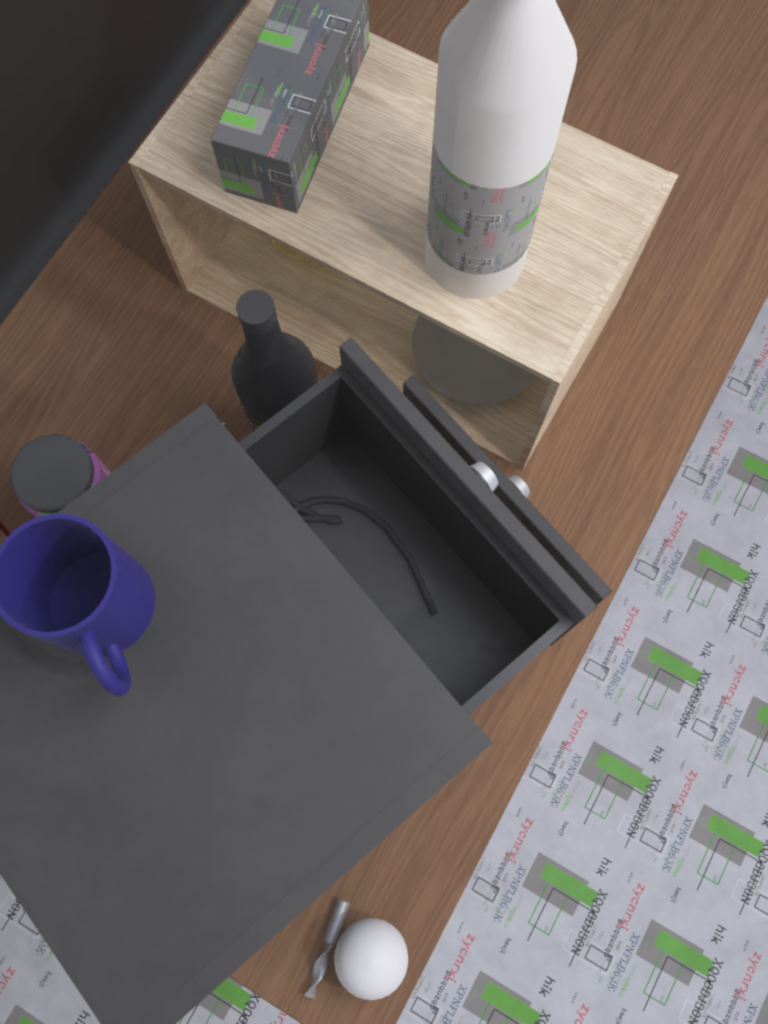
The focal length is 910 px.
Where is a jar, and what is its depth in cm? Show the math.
Position in the image: (54, 473)
Edges: (17, 496), (85, 445)
Span in the image = √((85 − 17)² + (496 − 445)²) = 85 px
Real span ≈ 8.0 cm
Distance = focal length × real span / span in the image = 910 × 8.0 / 85 = 85.6 cm
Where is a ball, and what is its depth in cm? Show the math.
Position in the image: (371, 959)
Edges: (334, 959), (407, 959)
Span in the image = 407 − 334 = 73 px
Real span ≈ 6.5 cm
Distance = focal length × real span / span in the image = 910 × 6.5 / 73 = 81.0 cm
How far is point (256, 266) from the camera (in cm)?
105.5
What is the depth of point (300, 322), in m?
1.035
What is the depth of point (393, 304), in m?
1.041
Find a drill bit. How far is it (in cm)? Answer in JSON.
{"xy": [328, 944], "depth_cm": 85.3}
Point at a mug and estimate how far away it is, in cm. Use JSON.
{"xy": [70, 586], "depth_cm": 61.5}
